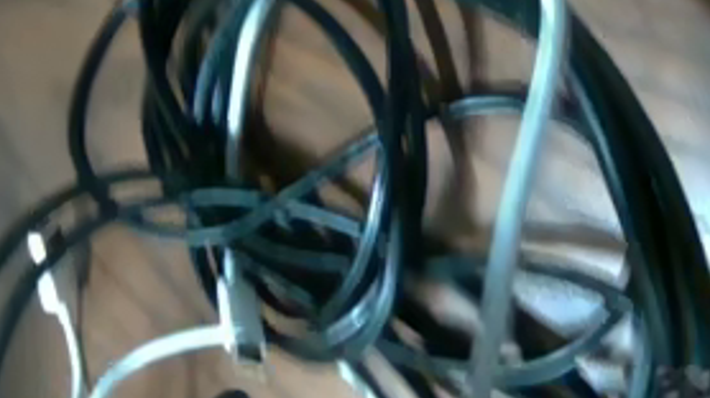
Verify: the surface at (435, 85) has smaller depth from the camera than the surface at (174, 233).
yes
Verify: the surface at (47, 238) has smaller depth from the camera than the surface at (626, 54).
no
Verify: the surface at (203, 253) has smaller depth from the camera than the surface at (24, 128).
yes
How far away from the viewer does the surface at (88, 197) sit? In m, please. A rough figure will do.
0.27
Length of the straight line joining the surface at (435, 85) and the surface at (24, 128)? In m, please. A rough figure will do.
0.17
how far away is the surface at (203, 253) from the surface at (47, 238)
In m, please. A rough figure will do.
0.09
